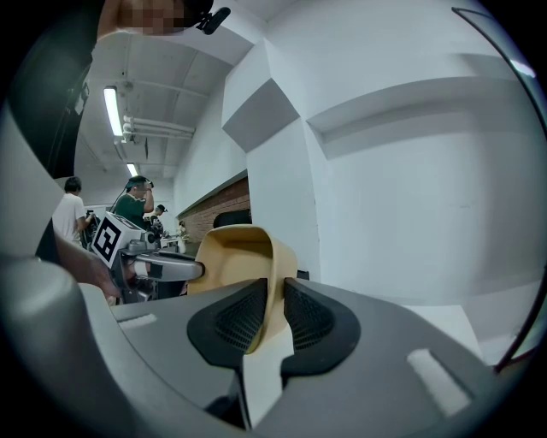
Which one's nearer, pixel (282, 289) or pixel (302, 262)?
pixel (282, 289)
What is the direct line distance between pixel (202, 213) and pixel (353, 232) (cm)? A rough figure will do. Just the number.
218
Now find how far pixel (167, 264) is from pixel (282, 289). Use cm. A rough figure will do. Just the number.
16
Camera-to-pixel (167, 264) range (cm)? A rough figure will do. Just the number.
14
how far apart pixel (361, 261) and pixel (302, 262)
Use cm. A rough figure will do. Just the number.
28
